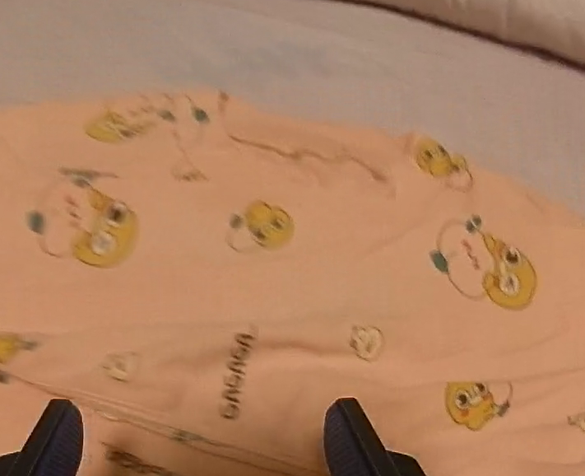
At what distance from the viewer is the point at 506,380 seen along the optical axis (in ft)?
0.573

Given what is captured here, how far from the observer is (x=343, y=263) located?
206mm

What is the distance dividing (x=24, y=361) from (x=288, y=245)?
11.4 cm

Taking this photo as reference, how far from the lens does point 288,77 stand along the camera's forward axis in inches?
11.88

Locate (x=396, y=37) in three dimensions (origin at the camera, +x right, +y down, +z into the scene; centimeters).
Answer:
(8.0, -14.6, 34.8)

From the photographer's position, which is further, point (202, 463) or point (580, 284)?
point (580, 284)

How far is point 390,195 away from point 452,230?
33mm

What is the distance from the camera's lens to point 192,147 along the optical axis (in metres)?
0.248

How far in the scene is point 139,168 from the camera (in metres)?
0.238

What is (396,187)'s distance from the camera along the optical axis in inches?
9.38

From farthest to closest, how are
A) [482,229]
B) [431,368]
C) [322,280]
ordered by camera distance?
[482,229], [322,280], [431,368]

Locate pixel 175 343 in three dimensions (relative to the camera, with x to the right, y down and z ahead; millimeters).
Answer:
(-41, 38, 175)

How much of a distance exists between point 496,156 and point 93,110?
0.752 feet

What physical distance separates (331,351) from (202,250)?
67mm

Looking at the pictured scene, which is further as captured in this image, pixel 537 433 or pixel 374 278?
pixel 374 278

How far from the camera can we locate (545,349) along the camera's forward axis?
185mm

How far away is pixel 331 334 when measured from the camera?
0.183 meters

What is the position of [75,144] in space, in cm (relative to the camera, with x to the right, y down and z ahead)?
(-11.4, -5.2, 25.1)

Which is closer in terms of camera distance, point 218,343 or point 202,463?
point 202,463

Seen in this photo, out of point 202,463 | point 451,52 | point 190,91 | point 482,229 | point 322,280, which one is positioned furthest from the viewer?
point 451,52

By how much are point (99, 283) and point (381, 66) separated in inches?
8.96

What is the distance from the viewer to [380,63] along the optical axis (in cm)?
31.9

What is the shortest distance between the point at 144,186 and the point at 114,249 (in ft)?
0.130
